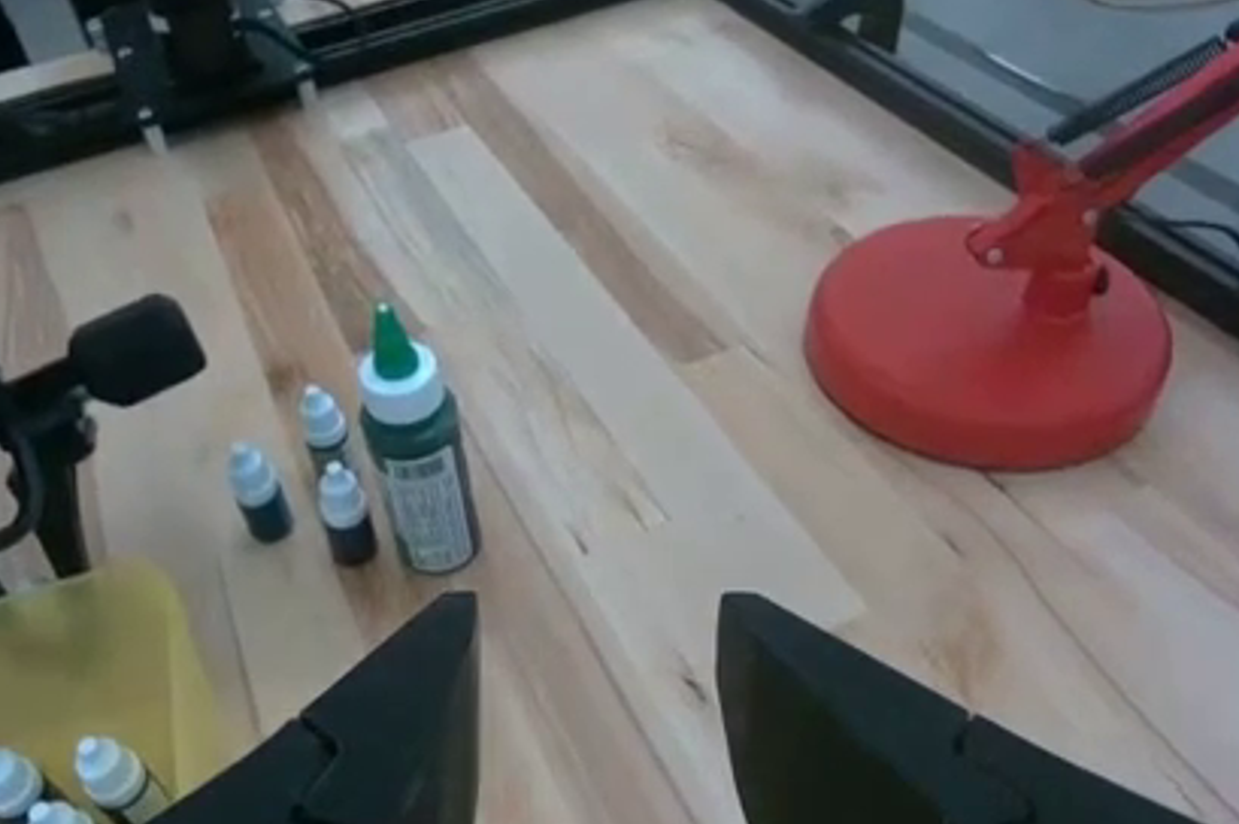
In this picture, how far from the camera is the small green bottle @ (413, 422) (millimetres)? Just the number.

335

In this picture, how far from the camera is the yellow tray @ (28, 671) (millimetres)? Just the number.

332

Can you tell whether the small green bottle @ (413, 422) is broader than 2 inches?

No

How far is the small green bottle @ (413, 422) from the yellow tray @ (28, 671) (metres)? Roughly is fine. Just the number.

0.16

